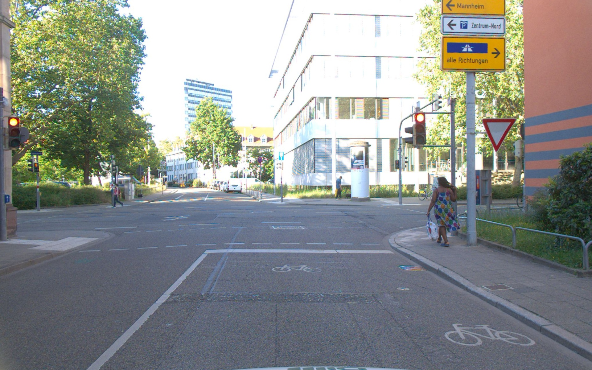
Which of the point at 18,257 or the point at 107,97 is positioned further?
the point at 107,97

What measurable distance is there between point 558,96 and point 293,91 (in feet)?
163

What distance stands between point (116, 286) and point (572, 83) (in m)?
13.9

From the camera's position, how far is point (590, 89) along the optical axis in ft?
46.5

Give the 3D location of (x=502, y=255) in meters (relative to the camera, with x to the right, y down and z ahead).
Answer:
(3.93, 1.37, 9.70)

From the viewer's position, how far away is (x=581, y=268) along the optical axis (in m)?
7.80

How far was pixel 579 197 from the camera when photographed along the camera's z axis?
907cm

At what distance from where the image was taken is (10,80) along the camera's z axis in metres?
14.4

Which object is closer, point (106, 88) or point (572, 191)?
point (572, 191)

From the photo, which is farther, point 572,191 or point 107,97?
point 107,97

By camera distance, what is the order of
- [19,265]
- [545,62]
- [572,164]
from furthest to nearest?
[545,62] → [19,265] → [572,164]

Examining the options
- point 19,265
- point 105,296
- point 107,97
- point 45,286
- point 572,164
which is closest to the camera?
point 105,296

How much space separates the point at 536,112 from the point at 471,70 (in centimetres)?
686

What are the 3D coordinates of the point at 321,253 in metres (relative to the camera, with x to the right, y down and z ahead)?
(0.46, 1.50, 11.00)

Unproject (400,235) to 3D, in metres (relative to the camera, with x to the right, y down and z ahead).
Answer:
(2.89, 1.48, 14.48)

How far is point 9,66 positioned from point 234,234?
8.01 metres

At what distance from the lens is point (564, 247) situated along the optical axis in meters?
8.98

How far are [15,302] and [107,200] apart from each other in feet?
106

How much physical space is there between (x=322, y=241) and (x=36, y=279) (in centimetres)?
666

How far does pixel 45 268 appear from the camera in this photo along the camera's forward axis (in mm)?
9951

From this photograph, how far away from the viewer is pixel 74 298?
7.11 meters

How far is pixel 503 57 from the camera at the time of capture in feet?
36.9

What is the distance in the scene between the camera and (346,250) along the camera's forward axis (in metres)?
11.4
